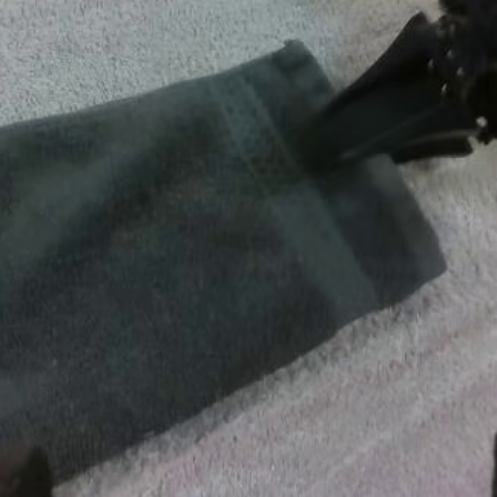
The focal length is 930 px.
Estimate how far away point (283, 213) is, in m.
0.403
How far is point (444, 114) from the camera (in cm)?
36.9
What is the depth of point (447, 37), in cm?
36.1
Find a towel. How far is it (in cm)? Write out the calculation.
Location: (60, 283)
Opposite edges: (51, 118), (134, 442)
Size in the image = sqrt((134 - 51)^2 + (442 - 118)^2) = 334 px
Physical size: about 12.9 cm
Depth = focal length * physical size / size in the image = 930 * 12.9 / 334 = 35.9 cm
